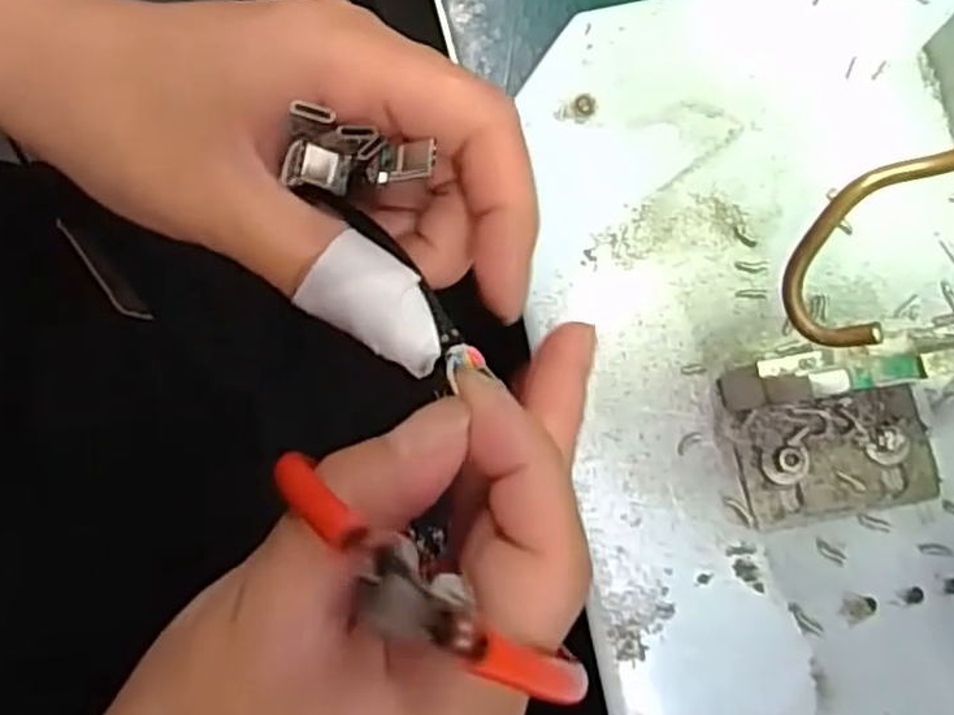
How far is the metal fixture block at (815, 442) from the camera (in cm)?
20.5
